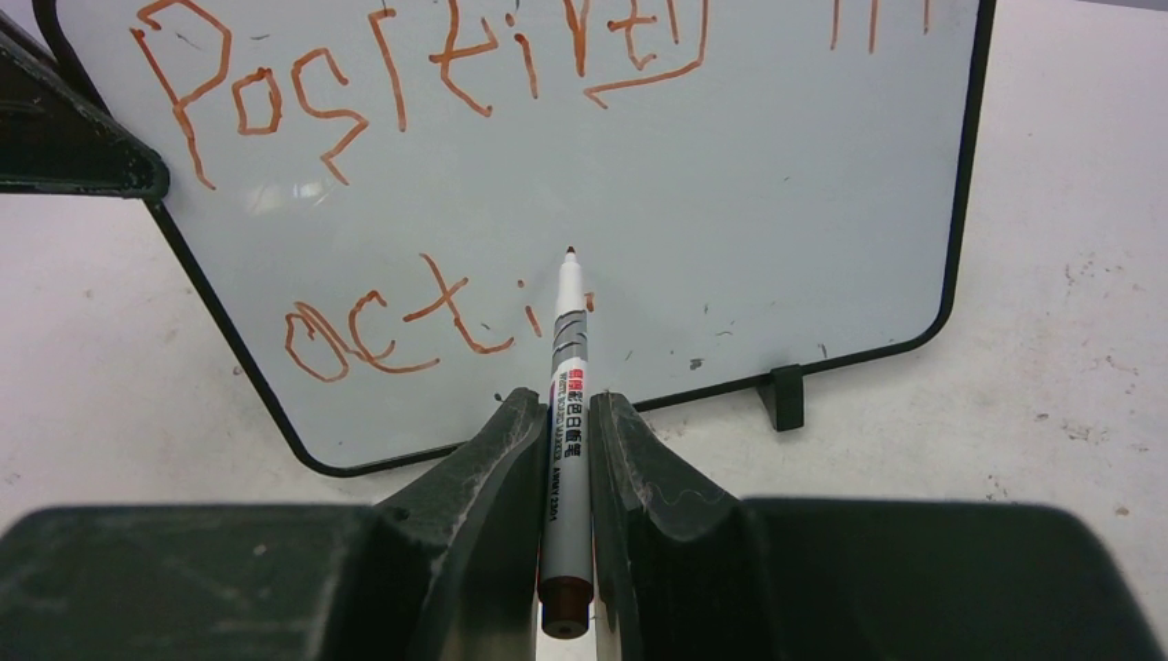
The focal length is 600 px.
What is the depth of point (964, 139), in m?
0.22
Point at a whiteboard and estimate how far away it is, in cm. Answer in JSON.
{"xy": [402, 143], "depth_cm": 20.6}
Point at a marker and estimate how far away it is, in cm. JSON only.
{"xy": [565, 544], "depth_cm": 10.4}
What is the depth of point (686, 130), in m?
0.21
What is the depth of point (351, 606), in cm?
3.0
